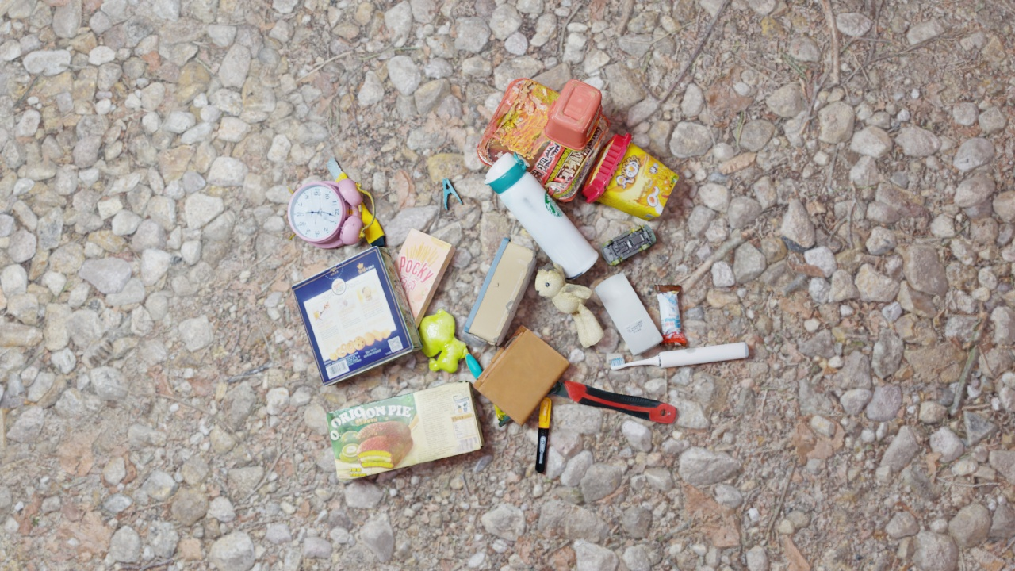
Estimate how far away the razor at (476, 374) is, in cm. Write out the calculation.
Edges: (467, 353), (505, 424)
Physical size across the view: about 13.3 cm
Apparent size = sqrt((505 - 467)^2 + (424 - 353)^2) = 81 px
Focal length: about 730 px
Distance = focal length * physical size / apparent size = 730 * 13.3 / 81 = 119.9 cm
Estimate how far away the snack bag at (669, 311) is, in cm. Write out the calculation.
Edges: (668, 284), (674, 345)
Physical size across the view: about 10.0 cm
Apparent size = sqrt((674 - 668)^2 + (345 - 284)^2) = 61 px
Distance = focal length * physical size / apparent size = 730 * 10.0 / 61 = 119.7 cm
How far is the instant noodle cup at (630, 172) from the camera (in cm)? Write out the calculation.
Edges: (596, 162), (668, 198)
Physical size across the view: about 13.3 cm
Apparent size = sqrt((668 - 596)^2 + (198 - 162)^2) = 80 px
Distance = focal length * physical size / apparent size = 730 * 13.3 / 80 = 121.4 cm
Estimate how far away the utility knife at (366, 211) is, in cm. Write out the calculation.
Edges: (334, 157), (380, 246)
Physical size across the view: about 17.4 cm
Apparent size = sqrt((380 - 334)^2 + (246 - 157)^2) = 100 px
Distance = focal length * physical size / apparent size = 730 * 17.4 / 100 = 127.0 cm
